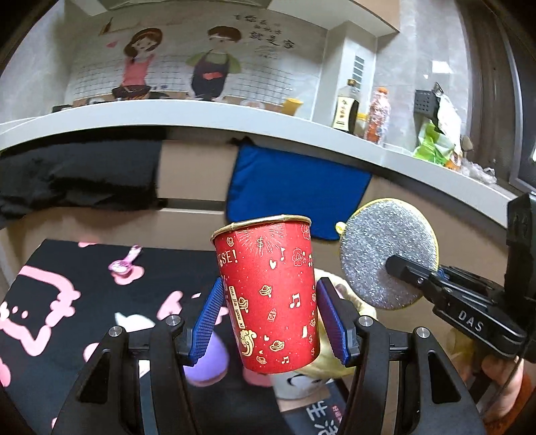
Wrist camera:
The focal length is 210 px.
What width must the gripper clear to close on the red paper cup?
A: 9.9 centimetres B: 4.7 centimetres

B

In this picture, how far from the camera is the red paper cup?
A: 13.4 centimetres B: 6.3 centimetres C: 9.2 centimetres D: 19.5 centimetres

C

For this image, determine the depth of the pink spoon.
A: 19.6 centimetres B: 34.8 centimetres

B

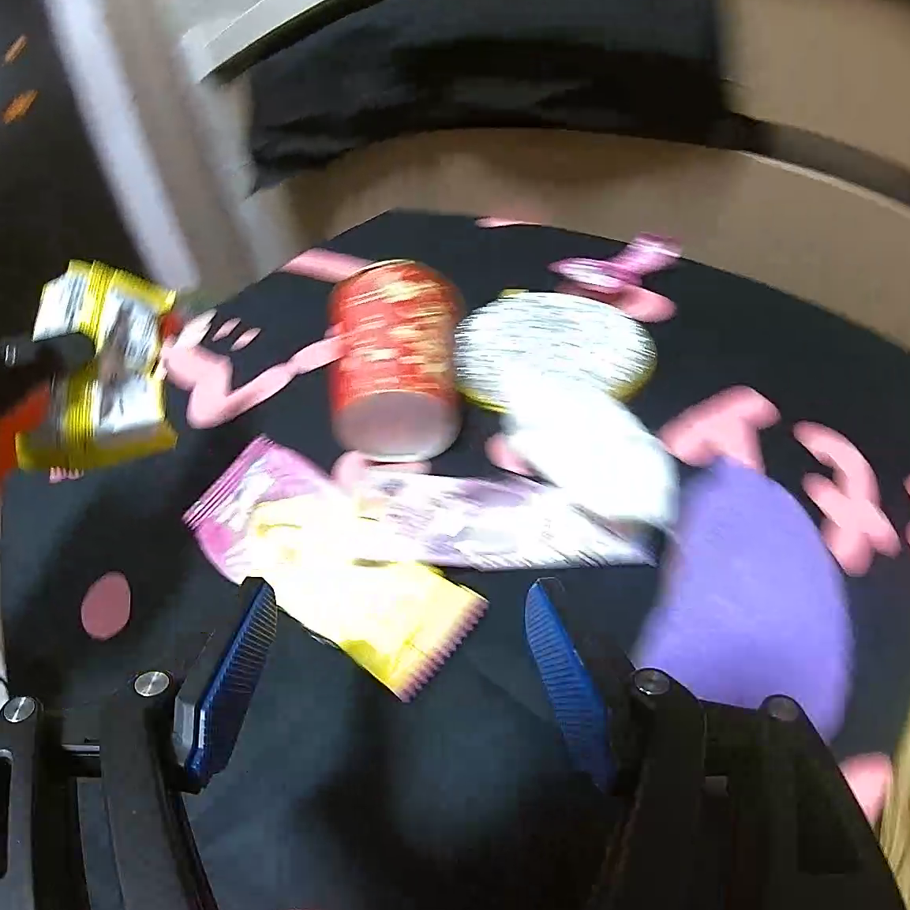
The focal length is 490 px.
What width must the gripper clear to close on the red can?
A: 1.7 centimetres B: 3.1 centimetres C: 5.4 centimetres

C

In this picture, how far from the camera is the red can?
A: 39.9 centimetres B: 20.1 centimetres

B

